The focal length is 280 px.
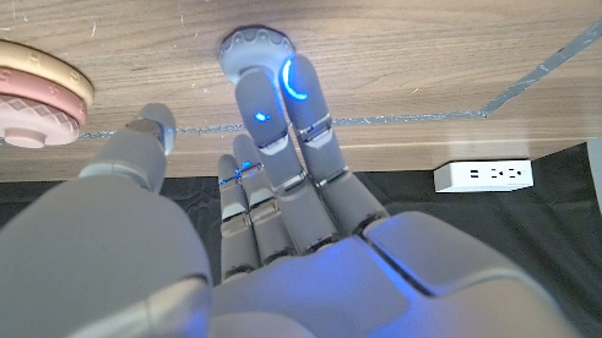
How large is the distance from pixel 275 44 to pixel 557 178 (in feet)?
1.999

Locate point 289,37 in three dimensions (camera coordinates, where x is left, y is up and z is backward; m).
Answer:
(0.010, 0.089, -0.212)

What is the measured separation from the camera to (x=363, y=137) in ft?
1.371

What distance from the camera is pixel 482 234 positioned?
57.5 cm

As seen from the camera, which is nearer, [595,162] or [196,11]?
[196,11]

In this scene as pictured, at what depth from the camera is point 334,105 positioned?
0.317m

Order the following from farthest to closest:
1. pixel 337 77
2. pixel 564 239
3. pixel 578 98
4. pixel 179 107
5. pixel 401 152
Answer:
pixel 564 239, pixel 401 152, pixel 578 98, pixel 179 107, pixel 337 77

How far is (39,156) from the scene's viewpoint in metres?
0.440

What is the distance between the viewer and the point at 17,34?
0.621 feet

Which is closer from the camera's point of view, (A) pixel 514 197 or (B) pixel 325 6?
(B) pixel 325 6

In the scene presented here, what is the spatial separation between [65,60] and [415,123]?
0.375 meters

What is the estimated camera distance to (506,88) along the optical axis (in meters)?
0.302

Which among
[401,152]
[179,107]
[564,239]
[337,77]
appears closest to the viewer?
[337,77]

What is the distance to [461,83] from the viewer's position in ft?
0.947

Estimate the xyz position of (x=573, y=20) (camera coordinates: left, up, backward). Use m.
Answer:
(-0.183, 0.091, -0.218)

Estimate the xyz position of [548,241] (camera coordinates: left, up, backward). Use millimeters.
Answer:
(-449, -126, -546)

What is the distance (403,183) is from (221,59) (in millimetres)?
496

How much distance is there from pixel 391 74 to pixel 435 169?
0.387 meters

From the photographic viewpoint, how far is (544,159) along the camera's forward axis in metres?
0.565

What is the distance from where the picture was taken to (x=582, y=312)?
503 mm

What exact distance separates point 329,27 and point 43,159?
56.0cm

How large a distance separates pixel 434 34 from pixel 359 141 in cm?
21.3

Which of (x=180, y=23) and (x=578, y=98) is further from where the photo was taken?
(x=578, y=98)
